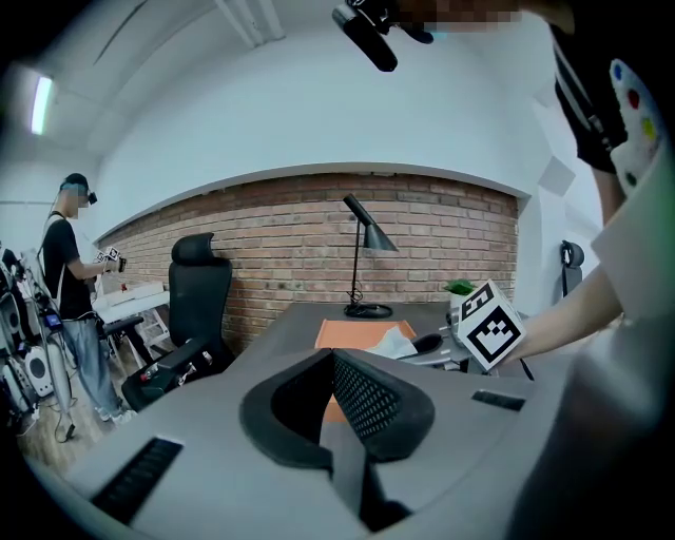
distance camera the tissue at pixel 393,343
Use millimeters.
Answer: 243 mm
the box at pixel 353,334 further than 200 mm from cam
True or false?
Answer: true
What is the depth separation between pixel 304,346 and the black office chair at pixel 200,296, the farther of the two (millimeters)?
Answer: 246 mm
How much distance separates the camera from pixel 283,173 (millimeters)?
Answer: 707 mm
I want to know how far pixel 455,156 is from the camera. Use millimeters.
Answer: 587 mm
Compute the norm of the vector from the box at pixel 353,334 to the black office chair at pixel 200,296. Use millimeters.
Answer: 847 mm
